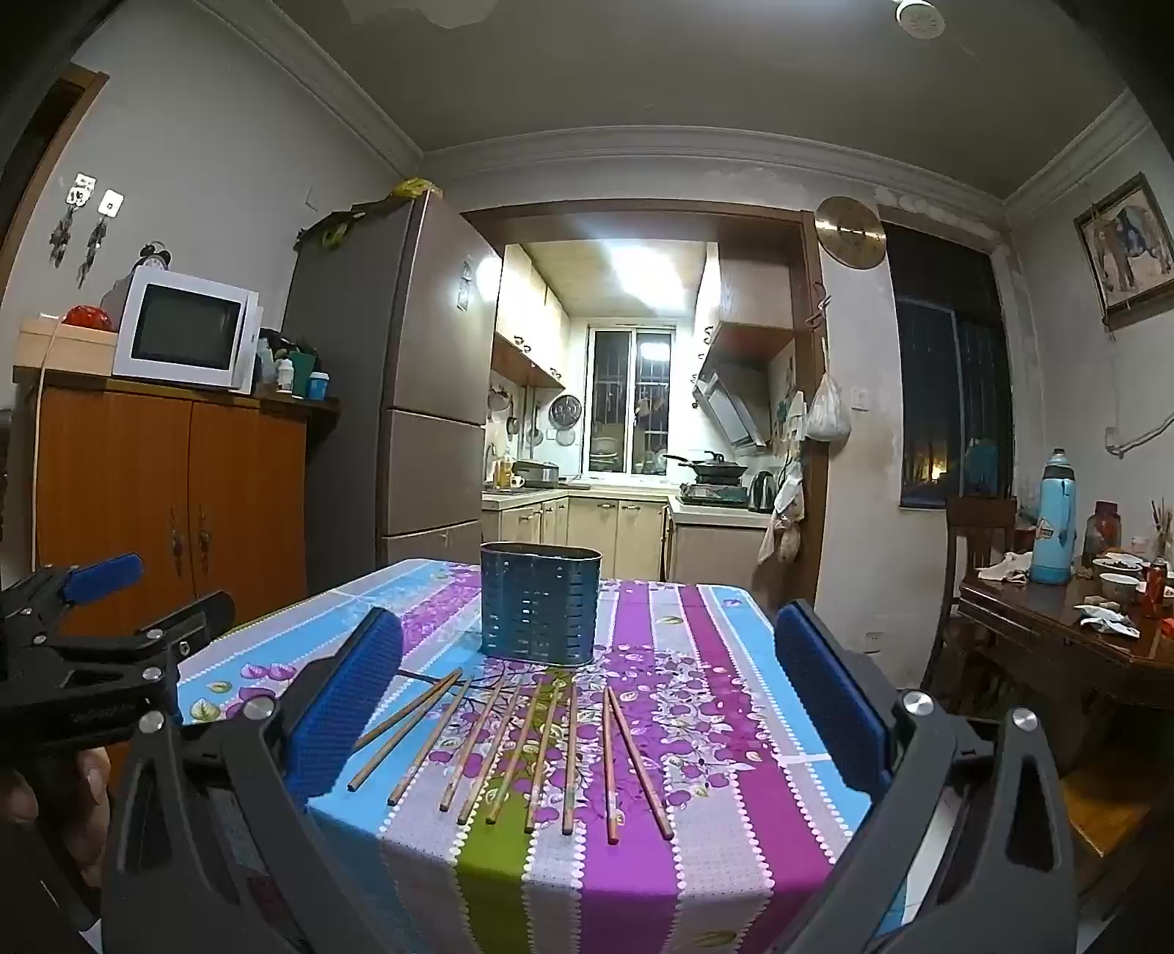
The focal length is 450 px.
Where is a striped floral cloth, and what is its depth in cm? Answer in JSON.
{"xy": [764, 813], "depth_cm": 25.2}
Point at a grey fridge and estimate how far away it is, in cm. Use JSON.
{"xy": [393, 306], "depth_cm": 111.1}
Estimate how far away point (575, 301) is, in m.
3.49
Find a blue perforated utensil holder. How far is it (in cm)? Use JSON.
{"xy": [540, 594], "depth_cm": 51.7}
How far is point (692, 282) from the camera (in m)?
2.92
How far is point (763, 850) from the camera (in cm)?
21.3
